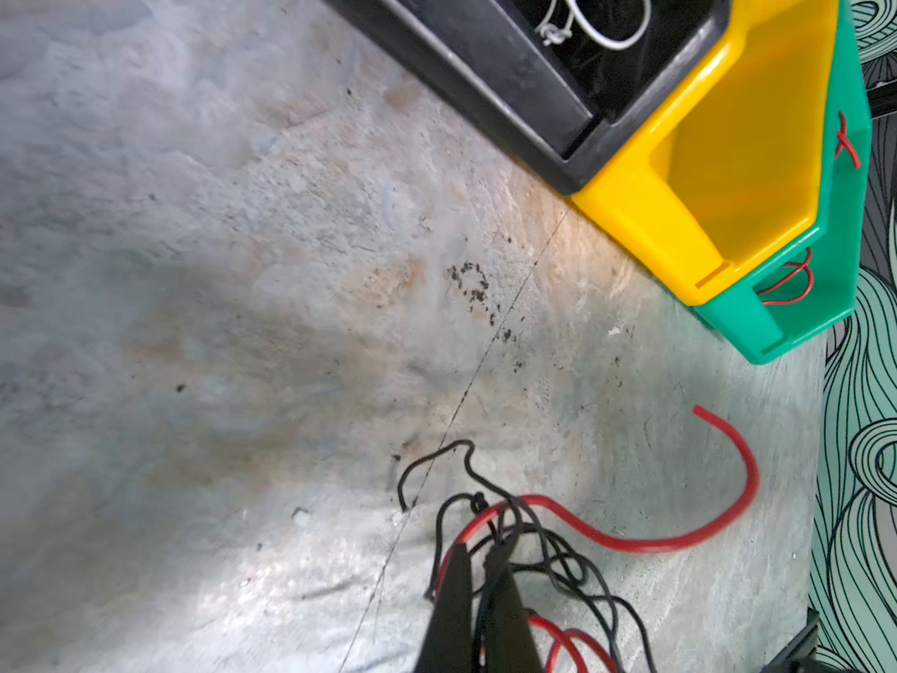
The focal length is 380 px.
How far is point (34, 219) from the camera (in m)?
0.09
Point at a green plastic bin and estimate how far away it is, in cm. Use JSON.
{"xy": [762, 330], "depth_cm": 26.2}
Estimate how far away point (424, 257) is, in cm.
14.6
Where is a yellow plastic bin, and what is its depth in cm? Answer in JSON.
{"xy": [706, 192], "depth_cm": 22.8}
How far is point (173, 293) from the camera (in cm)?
10.1
